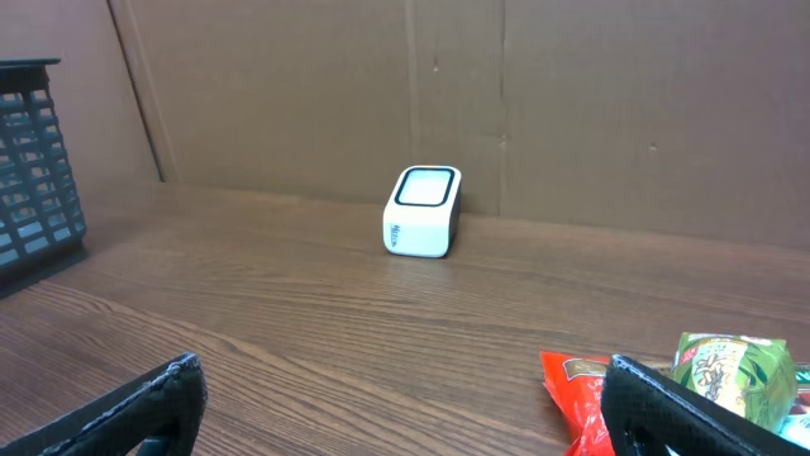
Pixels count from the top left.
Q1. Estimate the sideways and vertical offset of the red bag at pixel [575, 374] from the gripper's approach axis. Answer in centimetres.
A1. 12.2 cm right, then 14.3 cm down

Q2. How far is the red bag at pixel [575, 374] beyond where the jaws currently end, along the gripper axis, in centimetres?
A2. About 14.8 cm

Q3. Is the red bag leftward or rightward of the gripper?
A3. Right

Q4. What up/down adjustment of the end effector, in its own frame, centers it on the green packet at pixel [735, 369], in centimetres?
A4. 8.7 cm down

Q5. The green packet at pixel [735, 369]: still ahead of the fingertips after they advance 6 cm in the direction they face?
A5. Yes

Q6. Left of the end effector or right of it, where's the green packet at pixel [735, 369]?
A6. Right

